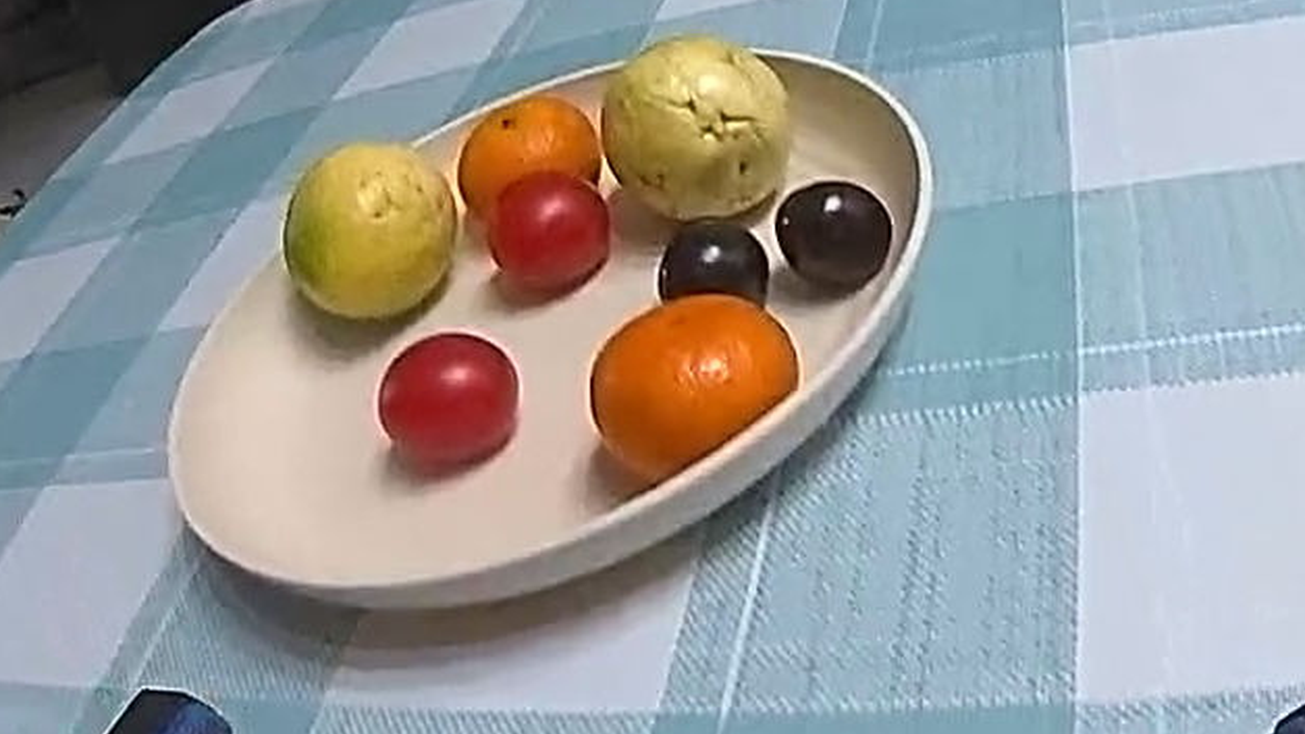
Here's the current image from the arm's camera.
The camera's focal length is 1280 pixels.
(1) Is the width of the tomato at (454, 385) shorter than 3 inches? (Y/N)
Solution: Y
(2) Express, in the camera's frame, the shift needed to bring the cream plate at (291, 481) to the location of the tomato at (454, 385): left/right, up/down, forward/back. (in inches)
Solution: right: 1.9, then up: 0.9, then back: 1.1
